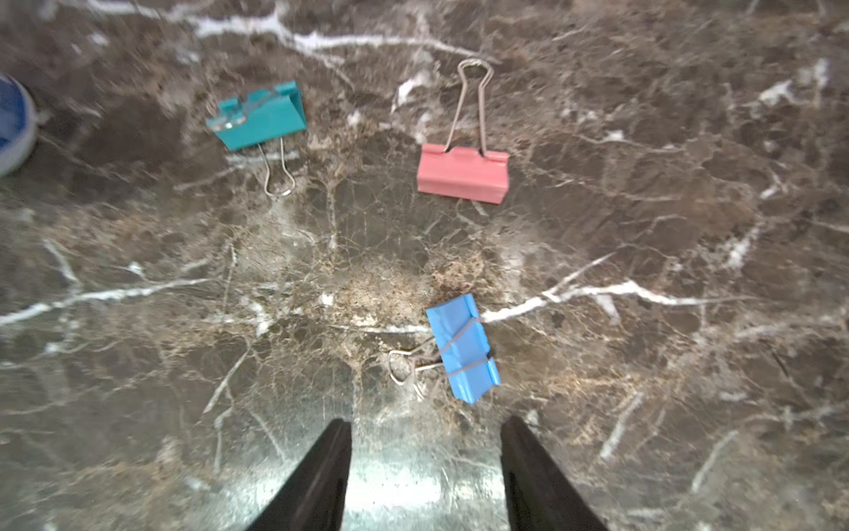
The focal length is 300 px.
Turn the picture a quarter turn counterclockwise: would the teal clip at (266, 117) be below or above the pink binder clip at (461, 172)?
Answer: below
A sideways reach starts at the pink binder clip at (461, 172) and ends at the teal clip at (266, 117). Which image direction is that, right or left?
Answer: left
